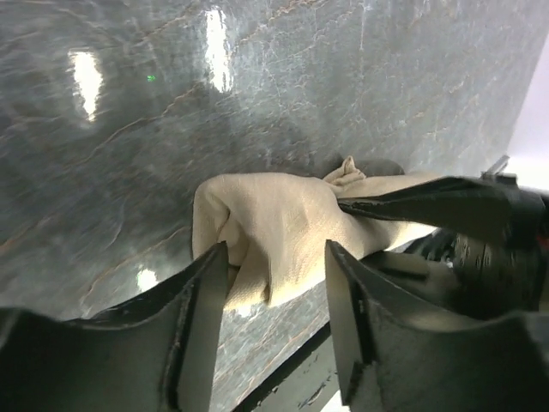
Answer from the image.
How far are the pincers' tips from the beige cloth napkin located at (275, 219)?
-> 0.014 m
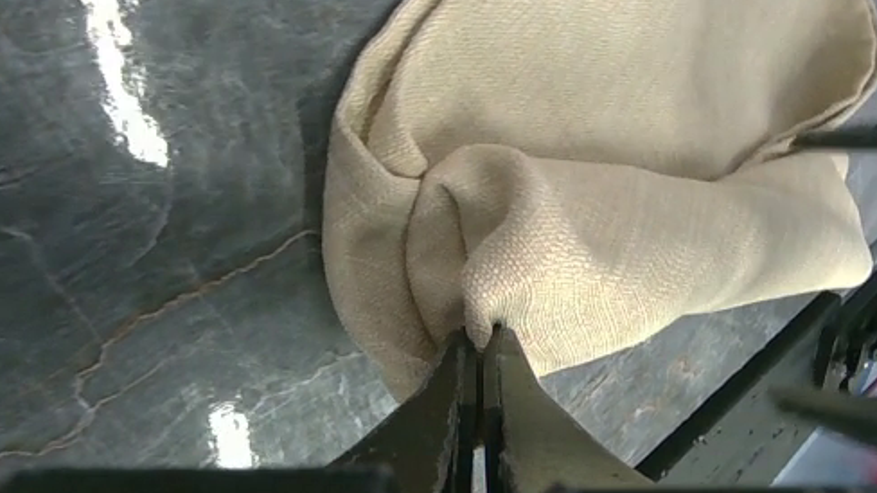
How far are the pincers' tips from the beige cloth napkin located at (570, 117)?
[1] 0.158 m
[2] 0.067 m
[3] 0.243 m
[4] 0.103 m
-> [2] 0.067 m
